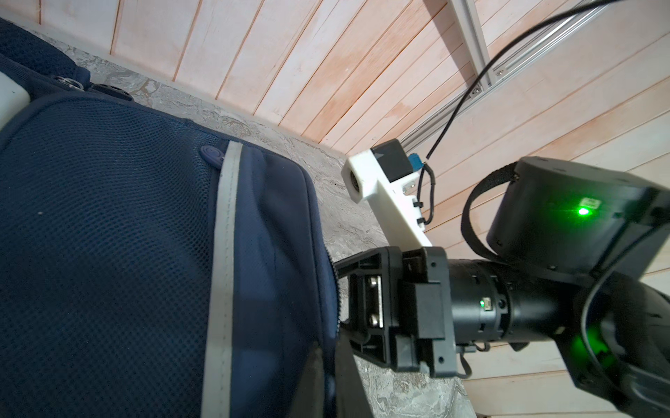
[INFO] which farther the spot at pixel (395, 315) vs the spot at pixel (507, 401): spot at pixel (507, 401)
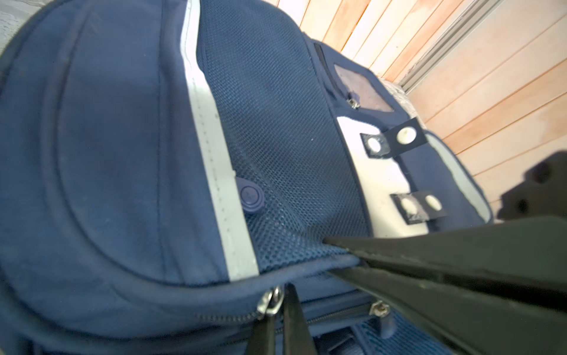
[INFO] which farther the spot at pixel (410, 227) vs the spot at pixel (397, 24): spot at pixel (397, 24)
